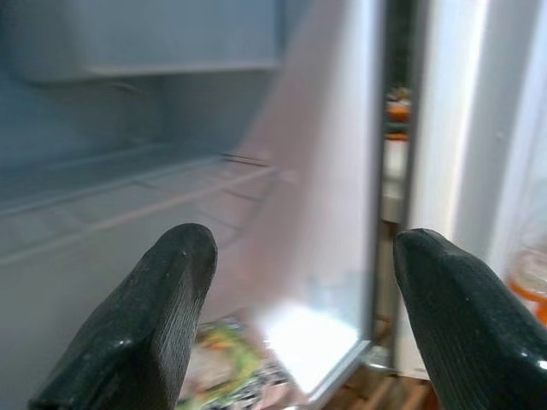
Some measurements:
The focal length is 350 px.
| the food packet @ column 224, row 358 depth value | 32.0 cm. |
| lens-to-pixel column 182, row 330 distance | 7.4 cm. |
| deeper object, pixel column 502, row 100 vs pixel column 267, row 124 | Pixel column 267, row 124. |
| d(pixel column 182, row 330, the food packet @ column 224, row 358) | 27.2 cm. |
